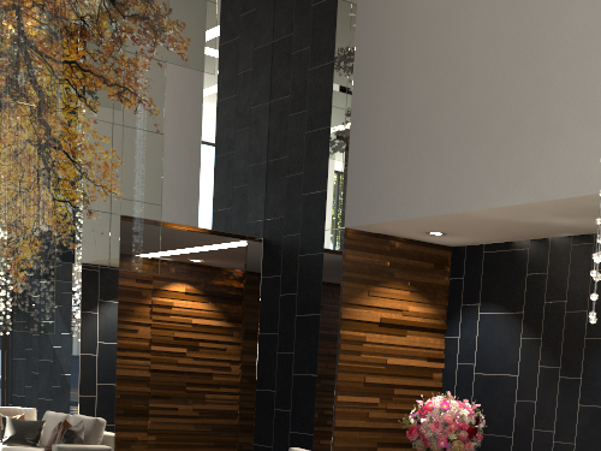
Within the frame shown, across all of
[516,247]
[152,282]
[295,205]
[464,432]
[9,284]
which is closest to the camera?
[9,284]

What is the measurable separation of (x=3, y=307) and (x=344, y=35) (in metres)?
3.92

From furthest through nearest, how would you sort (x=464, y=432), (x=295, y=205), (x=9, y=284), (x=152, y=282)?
1. (x=152, y=282)
2. (x=295, y=205)
3. (x=464, y=432)
4. (x=9, y=284)

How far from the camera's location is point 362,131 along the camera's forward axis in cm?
970

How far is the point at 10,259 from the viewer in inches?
333

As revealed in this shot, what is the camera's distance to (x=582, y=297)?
8.96 metres

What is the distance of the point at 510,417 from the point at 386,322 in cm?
147

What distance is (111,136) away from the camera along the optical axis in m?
9.05

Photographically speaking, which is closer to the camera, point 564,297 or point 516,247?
point 564,297

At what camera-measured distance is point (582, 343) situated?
8859mm

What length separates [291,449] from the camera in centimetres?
846

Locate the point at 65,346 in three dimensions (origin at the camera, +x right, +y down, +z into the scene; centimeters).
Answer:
(-211, 107, 958)

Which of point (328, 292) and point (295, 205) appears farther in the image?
point (295, 205)

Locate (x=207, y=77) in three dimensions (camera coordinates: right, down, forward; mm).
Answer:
(-857, -1305, 10675)

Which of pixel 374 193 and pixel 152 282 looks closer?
pixel 374 193

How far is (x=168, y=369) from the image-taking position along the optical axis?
43.8 feet

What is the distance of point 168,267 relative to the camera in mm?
13516

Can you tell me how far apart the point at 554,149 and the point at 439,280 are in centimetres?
280

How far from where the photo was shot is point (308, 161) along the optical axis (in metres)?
10.4

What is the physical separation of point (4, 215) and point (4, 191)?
0.18 meters

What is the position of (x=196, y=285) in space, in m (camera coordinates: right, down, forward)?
(-1.32, 0.76, 13.70)

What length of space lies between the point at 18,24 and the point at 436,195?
340 cm

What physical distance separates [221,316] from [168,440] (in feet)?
5.77
